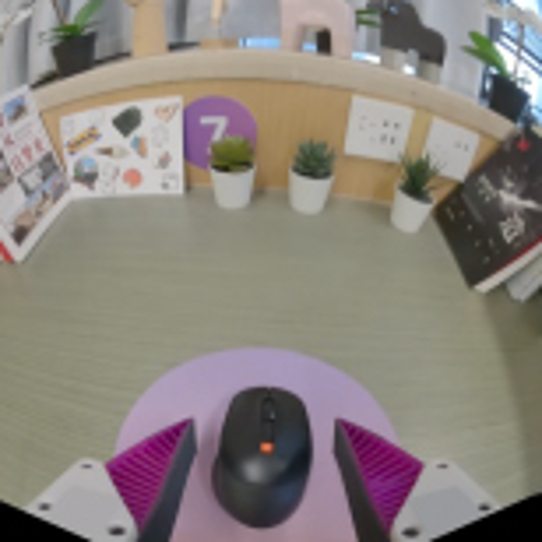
Prompt: How far off is point column 36, row 255 from whoever took this picture?
Options: 23.6 inches | 13.7 inches
Response: 13.7 inches

Prompt: is point column 322, row 276 further away than 20 inches from cam
Options: No | Yes
Response: No

Prompt: For point column 336, row 519 and point column 325, row 65, which is farther from the camera?
Options: point column 325, row 65 | point column 336, row 519
Response: point column 325, row 65

Prompt: Say how far point column 325, row 65 is from point column 36, row 255.
Options: 13.0 inches | 18.4 inches
Response: 18.4 inches

